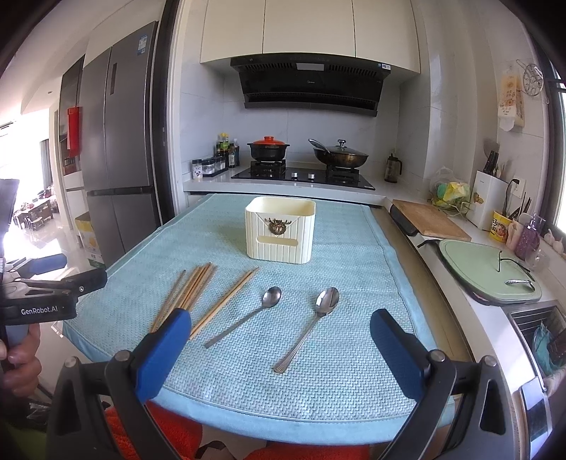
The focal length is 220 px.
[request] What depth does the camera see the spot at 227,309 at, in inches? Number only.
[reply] 15.3
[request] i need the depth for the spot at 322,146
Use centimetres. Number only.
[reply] 94.4
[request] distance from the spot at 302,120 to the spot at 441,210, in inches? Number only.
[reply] 41.3
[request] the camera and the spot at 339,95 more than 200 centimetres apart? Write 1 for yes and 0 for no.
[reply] 0
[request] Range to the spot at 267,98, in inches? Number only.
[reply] 46.6
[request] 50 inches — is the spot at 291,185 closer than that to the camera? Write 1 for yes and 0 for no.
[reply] 1
